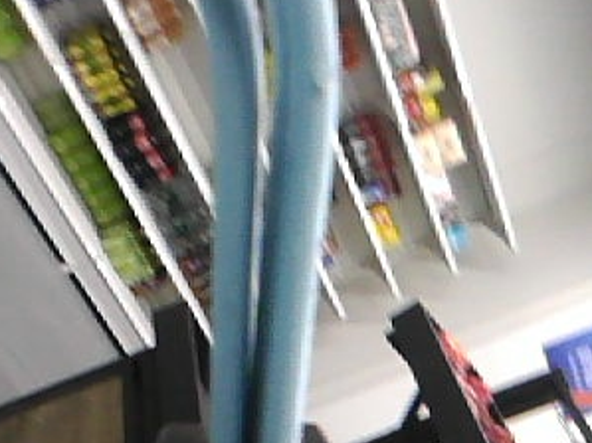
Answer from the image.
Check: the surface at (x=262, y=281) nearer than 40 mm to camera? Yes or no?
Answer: no
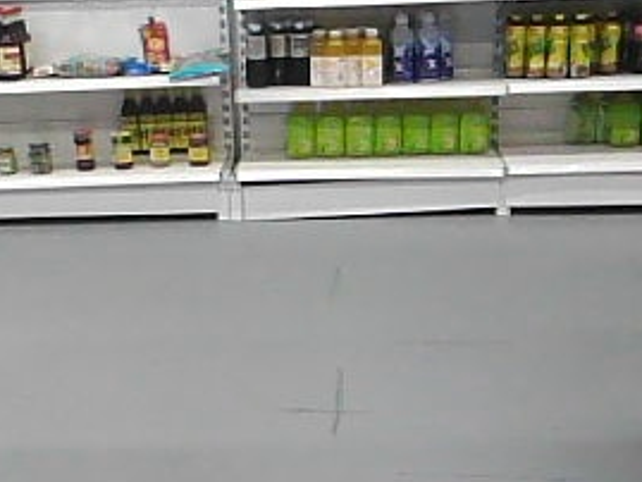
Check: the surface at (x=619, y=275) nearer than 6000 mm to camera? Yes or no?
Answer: yes
